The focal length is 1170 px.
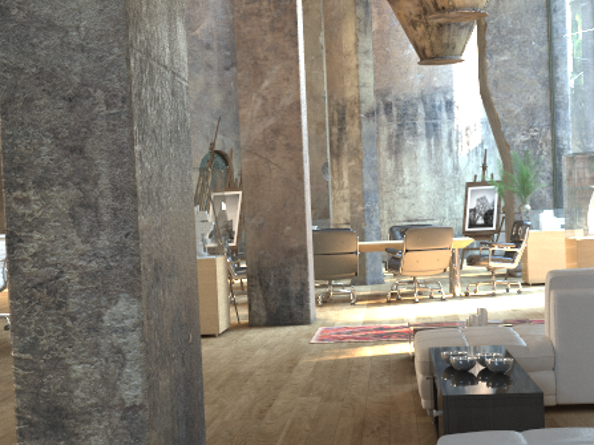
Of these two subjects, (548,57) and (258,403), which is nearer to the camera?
(258,403)

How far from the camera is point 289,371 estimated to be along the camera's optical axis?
8012mm

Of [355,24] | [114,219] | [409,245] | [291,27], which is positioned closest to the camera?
[114,219]

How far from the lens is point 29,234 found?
378 centimetres

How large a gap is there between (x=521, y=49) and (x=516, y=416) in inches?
548

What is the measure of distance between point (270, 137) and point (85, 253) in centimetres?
775

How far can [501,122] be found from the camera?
17647 mm

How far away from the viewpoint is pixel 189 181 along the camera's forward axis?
15.6 ft

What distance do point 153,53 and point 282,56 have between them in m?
7.35

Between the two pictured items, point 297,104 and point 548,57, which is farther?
point 548,57

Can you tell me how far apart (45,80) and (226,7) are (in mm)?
22659

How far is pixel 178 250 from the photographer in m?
4.45

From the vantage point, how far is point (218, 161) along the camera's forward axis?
85.2 ft

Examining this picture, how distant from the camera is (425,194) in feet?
81.2

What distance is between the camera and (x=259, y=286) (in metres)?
11.5

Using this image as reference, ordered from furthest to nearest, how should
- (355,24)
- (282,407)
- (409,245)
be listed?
(355,24) → (409,245) → (282,407)

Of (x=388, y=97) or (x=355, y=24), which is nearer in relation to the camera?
(x=355, y=24)

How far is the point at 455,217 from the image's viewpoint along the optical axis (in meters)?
24.9

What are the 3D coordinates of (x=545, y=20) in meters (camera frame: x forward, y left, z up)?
(17.58, -3.67, 2.98)

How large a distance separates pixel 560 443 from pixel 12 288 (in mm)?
1788

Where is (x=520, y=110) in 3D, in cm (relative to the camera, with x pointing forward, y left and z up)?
(1762, -331, 165)

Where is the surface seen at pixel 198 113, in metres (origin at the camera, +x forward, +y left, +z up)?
(25.47, 2.15, 2.36)

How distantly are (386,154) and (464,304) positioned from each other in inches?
471
